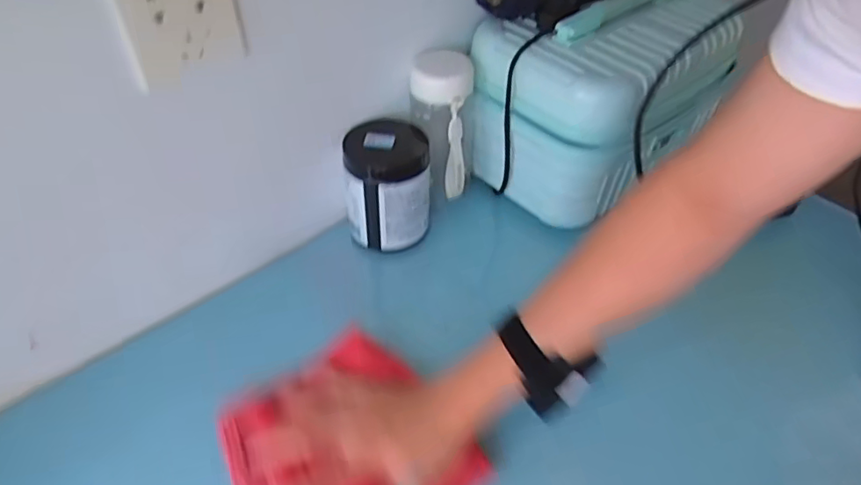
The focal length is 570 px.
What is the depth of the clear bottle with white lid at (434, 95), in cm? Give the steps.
Opposite edges: (456, 50), (447, 199)
True span ≈ 16.7 cm
Span in pixels = sqrt((456 - 447)^2 + (199 - 50)^2) = 149 px
Depth = focal length * true span / span in pixels = 570 * 16.7 / 149 = 63.9 cm
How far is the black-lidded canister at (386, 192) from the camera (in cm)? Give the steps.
Opposite edges: (384, 117), (389, 252)
True span ≈ 15.0 cm
Span in pixels = sqrt((389 - 384)^2 + (252 - 117)^2) = 135 px
Depth = focal length * true span / span in pixels = 570 * 15.0 / 135 = 63.3 cm
